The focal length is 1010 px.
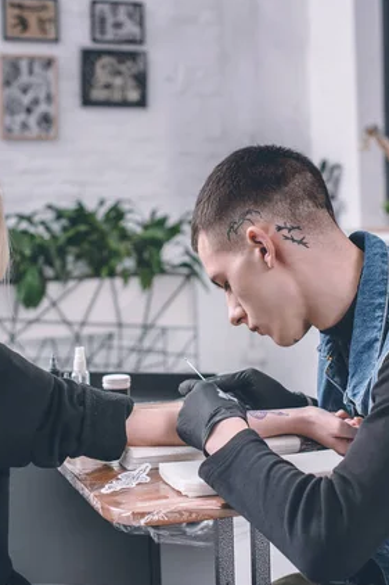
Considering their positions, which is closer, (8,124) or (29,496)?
(29,496)

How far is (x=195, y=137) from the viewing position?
4.68 m

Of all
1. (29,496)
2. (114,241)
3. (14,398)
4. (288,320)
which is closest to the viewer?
(14,398)

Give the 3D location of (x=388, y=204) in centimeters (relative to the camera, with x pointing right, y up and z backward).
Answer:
(74, 34, -386)

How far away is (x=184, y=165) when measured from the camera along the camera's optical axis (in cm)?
466

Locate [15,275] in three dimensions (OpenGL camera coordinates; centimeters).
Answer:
(-69, 7, -388)

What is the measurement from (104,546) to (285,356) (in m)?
2.55

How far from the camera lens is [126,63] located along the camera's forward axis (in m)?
4.55

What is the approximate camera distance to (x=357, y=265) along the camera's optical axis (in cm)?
135

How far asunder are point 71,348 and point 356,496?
310 cm

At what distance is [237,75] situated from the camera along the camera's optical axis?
4699 millimetres

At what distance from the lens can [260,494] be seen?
113cm

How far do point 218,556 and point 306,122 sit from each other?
10.9ft

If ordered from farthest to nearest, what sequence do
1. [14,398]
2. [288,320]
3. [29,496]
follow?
1. [29,496]
2. [288,320]
3. [14,398]

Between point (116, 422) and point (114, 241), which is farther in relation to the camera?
point (114, 241)

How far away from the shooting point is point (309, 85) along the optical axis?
4.37 metres

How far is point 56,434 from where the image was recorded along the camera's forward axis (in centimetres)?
117

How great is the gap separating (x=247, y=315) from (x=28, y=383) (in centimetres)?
37

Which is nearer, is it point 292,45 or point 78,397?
point 78,397

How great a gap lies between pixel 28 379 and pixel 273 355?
3.50 metres

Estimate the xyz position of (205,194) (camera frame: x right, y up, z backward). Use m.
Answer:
(0.02, 0.13, -1.38)

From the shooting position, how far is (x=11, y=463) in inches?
44.8

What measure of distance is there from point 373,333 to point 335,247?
130 mm
